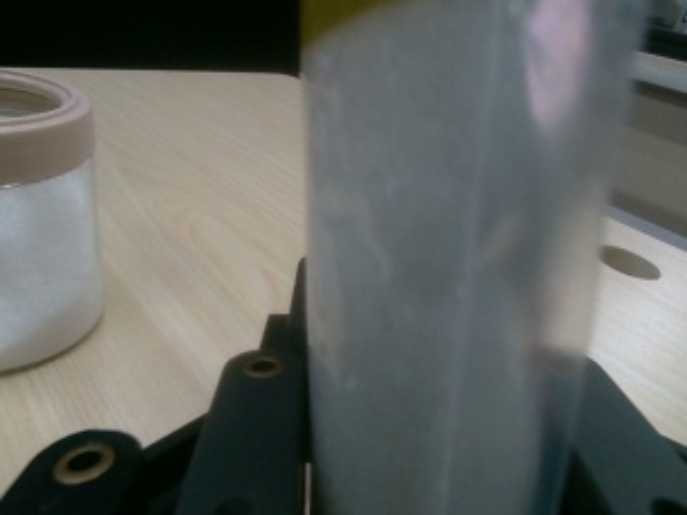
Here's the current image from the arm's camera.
1. Let me know the depth of the surface at 129,373. Give it in millimetres.
About 193 mm.
2. Who's closer to the camera, the surface at 290,274 or the surface at 297,405?
The surface at 297,405.
3. Need to know the nearer one: the surface at 297,161 or the surface at 87,211.
The surface at 87,211.
4. Determine the distance from the surface at 290,274 to the surface at 297,405. Give it in millimetres.
About 210 mm.
5. How far is the surface at 21,380 from me, looking through this camera? Give it in millimetres.
About 179 mm.
6. Between the surface at 190,364 and the surface at 87,211, how far is it? Give it in millimetres.
About 73 mm.
7. how far away is the surface at 190,364 from the camera in this shot
Give it in millimetres.
About 203 mm.
8. How far is it from the surface at 297,161 over to the surface at 21,380? Give it in millimetres.
About 299 mm.
